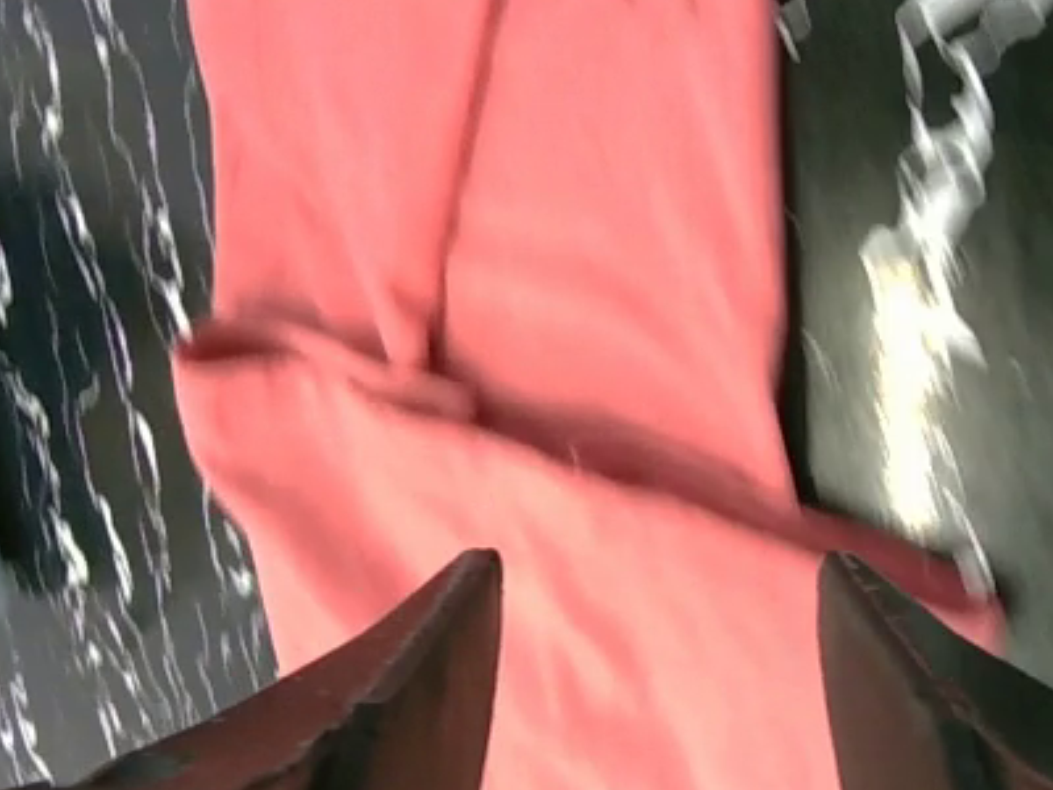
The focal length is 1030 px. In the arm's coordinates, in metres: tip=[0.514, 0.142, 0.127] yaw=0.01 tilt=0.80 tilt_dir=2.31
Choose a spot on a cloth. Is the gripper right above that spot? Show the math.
Cloth: at (480, 9)
Going straight down, the gripper lands at: (942, 395)
Error right in the image ~ -0.127 m
Error up in the image ~ 0.089 m
Image right, in the arm's axes = (cos(yaw), sin(yaw)) = (cos(0.01), sin(0.01)) = (1.000, 0.010)
Image up, in the arm's axes = (-sin(yaw), cos(yaw)) = (-0.010, 1.000)
Move = error right * image right + error up * image up = -0.127 * (1.000, 0.010) + 0.089 * (-0.010, 1.000) = (-0.128, 0.088) m
New position = tip + move = (0.514, 0.142) + (-0.128, 0.088) = (0.386, 0.230) m
Length of the move = sqrt((-0.128)**2 + 0.088**2) = 0.155 m
Lined up (within 0.02 m)? 0.155 >= 0.02, so no
